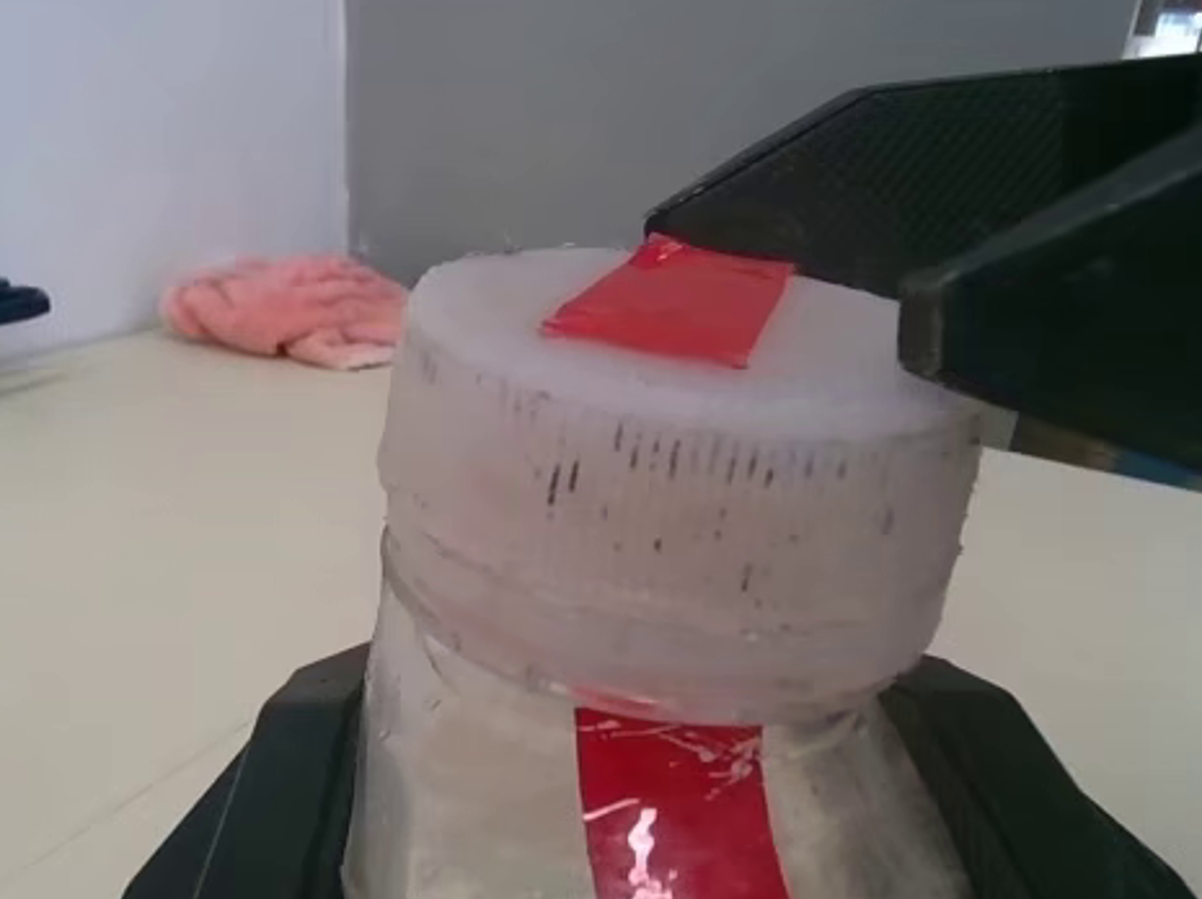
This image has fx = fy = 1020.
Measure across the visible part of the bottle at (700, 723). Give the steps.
Actual size ≈ 3.7 cm
Edges: (365, 723), (887, 723)
Apparent size = 887 − 365 = 522 px
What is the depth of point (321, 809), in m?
0.066
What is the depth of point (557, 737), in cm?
6.3
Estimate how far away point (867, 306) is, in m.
0.071
